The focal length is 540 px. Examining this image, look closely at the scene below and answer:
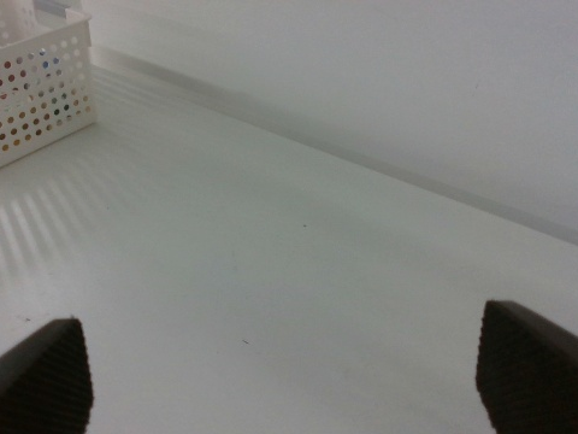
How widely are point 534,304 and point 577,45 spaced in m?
0.251

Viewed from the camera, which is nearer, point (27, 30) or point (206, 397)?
point (206, 397)

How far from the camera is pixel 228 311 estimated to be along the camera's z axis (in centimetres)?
49.2

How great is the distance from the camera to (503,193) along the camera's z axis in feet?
2.170

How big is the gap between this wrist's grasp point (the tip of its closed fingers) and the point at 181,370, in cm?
34.6

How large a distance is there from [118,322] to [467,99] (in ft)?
1.456

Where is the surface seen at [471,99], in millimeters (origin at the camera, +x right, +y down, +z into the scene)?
(203, -131, 625)

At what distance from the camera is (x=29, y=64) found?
63.2 cm

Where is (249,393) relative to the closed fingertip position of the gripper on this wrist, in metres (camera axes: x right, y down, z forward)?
(-0.031, 0.107, 0.309)

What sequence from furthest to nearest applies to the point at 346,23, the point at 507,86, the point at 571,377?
the point at 346,23 > the point at 507,86 > the point at 571,377

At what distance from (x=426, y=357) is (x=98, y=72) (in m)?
0.686

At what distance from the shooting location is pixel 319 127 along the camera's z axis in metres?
0.760

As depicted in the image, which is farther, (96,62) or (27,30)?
(96,62)

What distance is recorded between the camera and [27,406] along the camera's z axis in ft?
0.315

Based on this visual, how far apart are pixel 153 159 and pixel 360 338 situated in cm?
35.5

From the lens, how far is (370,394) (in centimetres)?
43.6

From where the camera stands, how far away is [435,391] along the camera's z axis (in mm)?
443

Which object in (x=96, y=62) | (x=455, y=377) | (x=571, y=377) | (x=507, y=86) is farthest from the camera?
(x=96, y=62)

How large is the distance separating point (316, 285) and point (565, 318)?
0.227 m

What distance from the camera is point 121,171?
657mm

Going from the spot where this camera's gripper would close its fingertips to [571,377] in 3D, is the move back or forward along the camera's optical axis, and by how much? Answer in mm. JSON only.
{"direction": "back", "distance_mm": 28}

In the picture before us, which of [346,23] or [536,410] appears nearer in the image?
[536,410]

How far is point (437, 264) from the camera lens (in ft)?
1.840

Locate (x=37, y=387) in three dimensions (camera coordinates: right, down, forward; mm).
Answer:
(-47, 32, 99)

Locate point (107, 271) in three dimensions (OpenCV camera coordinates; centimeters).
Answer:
(-17.7, 5.4, 52.3)

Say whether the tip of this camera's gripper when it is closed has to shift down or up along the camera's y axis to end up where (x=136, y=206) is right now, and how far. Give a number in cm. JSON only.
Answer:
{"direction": "up", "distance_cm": 4.4}

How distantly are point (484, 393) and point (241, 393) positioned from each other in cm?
33.5
